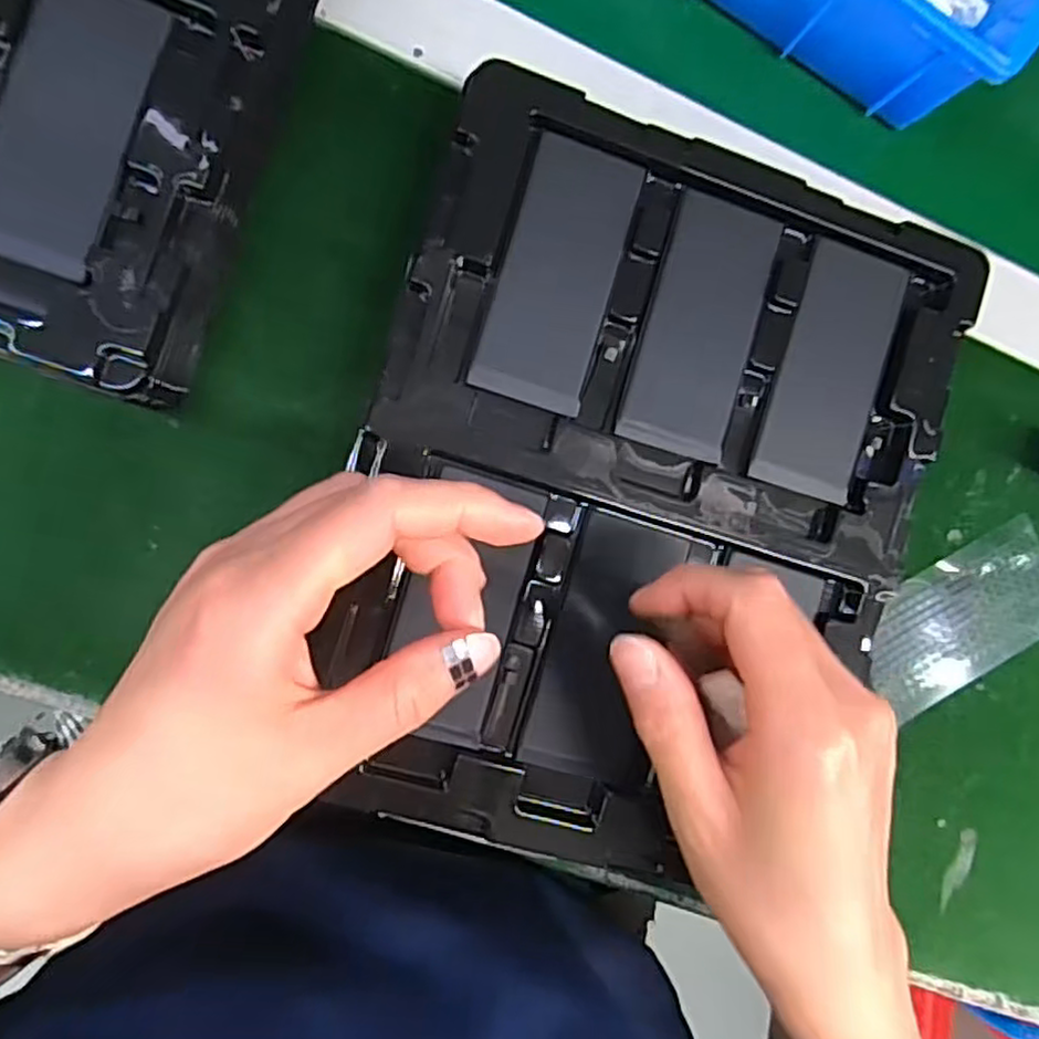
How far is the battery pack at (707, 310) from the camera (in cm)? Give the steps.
Edges: (737, 205), (667, 452)
Actual size ≈ 10.0 cm
Size in pixels = √((737 − 667)² + (452 − 205)²) = 257 px
Focal length ≈ 750 px
Depth = focal length × actual size ÷ size in pixels = 750 × 10.0 ÷ 257 = 29.2 cm
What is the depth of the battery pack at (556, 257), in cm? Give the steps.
Edges: (598, 149), (520, 401)
Actual size ≈ 10.0 cm
Size in pixels = √((598 − 520)² + (401 − 149)²) = 264 px
Depth = focal length × actual size ÷ size in pixels = 750 × 10.0 ÷ 264 = 28.4 cm
